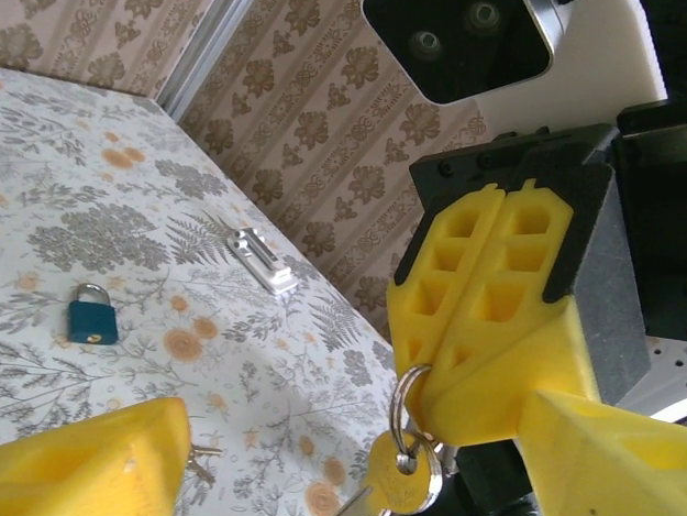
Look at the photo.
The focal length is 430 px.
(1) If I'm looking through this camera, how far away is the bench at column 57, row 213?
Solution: 440 millimeters from the camera.
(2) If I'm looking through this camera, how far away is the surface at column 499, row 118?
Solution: 141 millimeters from the camera.
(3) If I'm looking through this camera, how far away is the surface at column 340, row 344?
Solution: 622 millimeters from the camera.
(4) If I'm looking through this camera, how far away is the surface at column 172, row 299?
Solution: 463 millimeters from the camera.
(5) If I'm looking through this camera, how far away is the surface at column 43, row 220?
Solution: 421 millimeters from the camera.
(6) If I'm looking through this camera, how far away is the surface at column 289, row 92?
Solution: 768 millimeters from the camera.
